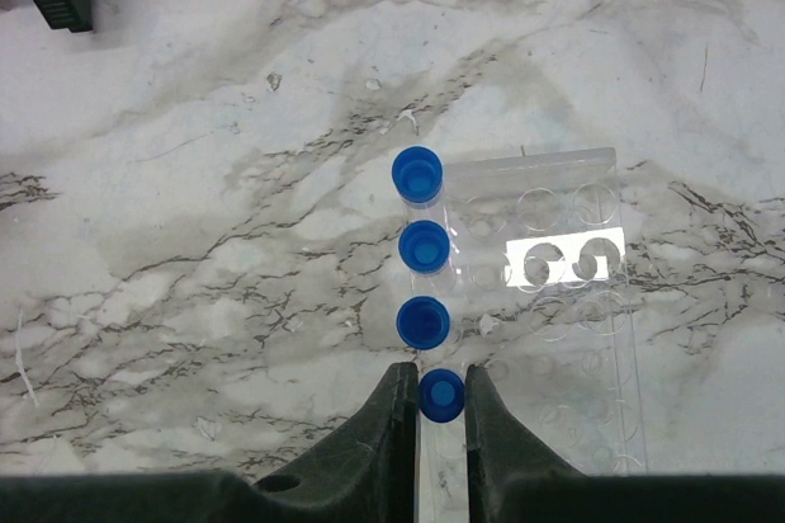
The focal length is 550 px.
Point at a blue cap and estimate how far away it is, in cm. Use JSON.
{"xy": [421, 316], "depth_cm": 13.5}
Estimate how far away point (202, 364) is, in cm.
22.5
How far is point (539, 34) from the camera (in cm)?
22.4
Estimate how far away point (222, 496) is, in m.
0.04
